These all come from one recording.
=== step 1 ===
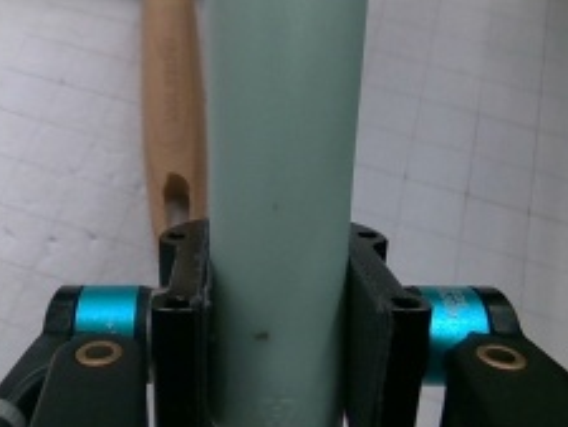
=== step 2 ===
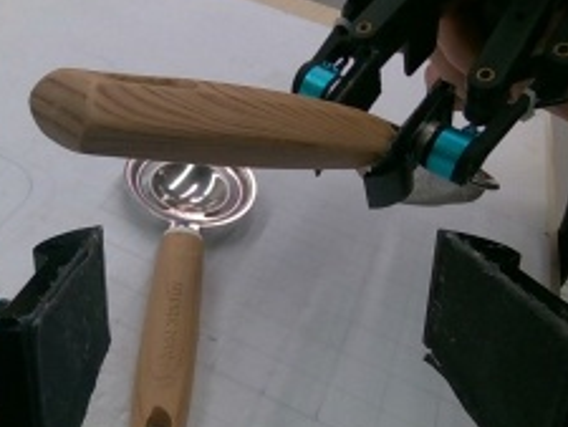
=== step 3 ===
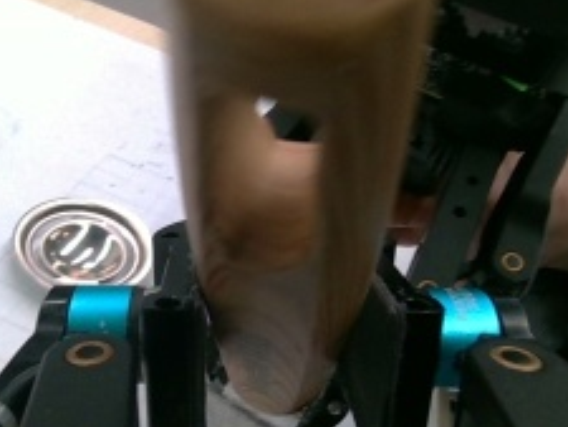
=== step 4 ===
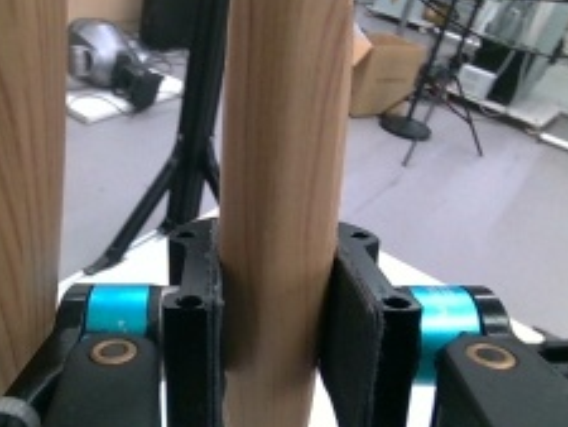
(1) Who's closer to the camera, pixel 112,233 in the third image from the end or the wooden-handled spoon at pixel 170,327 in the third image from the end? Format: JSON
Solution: {"estimate": "wooden-handled spoon at pixel 170,327 in the third image from the end"}
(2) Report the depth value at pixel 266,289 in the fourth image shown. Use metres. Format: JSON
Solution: {"estimate_m": 0.087}
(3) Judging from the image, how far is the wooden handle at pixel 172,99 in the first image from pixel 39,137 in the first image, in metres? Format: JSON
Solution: {"estimate_m": 0.056}
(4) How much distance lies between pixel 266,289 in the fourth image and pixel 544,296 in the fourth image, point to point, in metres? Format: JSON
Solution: {"estimate_m": 2.126}
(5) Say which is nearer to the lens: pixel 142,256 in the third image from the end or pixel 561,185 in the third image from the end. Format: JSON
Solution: {"estimate": "pixel 142,256 in the third image from the end"}
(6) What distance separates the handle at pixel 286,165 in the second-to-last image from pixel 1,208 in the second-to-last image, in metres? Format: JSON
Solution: {"estimate_m": 0.277}
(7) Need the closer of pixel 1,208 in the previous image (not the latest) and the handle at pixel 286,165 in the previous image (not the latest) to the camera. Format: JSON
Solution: {"estimate": "handle at pixel 286,165 in the previous image (not the latest)"}
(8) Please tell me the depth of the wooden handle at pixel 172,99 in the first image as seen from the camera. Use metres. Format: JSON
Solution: {"estimate_m": 0.198}
